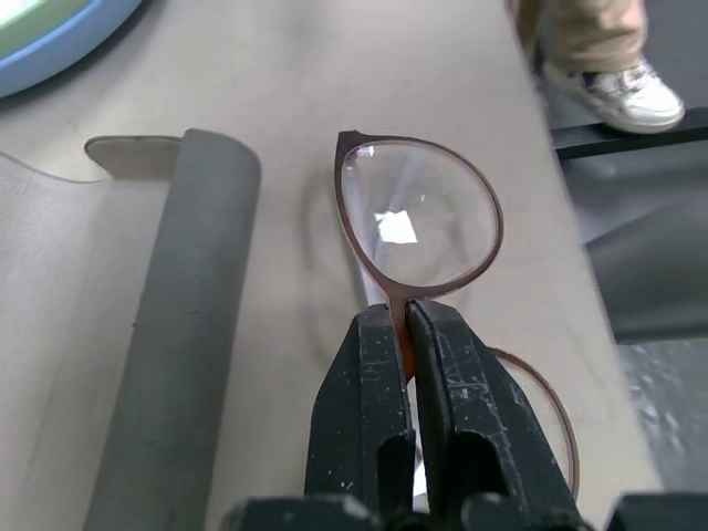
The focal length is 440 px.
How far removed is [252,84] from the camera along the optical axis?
170mm

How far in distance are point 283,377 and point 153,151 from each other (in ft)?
0.304

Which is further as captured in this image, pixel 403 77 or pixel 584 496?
pixel 403 77

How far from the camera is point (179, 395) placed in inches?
4.44

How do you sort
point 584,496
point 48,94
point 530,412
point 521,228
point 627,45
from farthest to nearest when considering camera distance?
point 627,45 → point 48,94 → point 521,228 → point 584,496 → point 530,412

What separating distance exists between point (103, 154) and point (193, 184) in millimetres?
53

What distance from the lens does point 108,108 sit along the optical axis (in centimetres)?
17.4

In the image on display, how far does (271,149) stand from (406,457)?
0.411ft

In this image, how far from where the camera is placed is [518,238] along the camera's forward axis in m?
0.138

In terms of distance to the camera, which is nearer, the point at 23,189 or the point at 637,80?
the point at 23,189

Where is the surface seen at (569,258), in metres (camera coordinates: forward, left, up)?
(0.133, -0.066, 0.003)

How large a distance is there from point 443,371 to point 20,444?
5.34 inches

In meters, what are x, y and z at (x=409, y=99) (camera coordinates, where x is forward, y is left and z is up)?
(0.163, -0.021, 0.063)

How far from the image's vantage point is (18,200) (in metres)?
0.155

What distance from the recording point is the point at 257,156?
0.153m

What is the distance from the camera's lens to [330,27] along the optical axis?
0.579 ft

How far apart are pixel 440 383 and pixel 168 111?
156 mm

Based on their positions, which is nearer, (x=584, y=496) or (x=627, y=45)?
(x=584, y=496)

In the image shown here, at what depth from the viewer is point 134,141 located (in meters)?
0.152

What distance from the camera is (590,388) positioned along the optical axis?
0.395ft

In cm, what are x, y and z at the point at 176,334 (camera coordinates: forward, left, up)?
(11.6, 4.8, -1.8)

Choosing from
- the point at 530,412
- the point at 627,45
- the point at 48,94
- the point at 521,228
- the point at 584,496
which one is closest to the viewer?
the point at 530,412

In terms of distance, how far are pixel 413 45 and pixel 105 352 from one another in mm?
158
